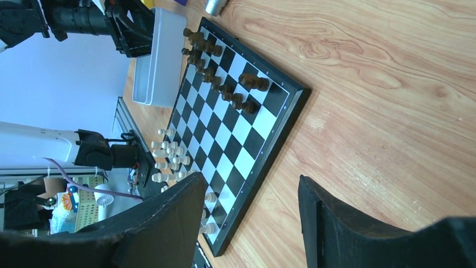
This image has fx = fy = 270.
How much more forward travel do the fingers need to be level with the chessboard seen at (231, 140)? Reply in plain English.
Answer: The chessboard is 0.168 m ahead.
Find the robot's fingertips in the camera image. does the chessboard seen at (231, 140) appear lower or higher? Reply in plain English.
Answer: In the camera image, the chessboard seen at (231, 140) appears higher than the robot's fingertips.
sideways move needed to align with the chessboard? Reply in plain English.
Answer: My estimate is 0.036 m to the left.
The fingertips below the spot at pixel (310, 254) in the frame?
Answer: No.
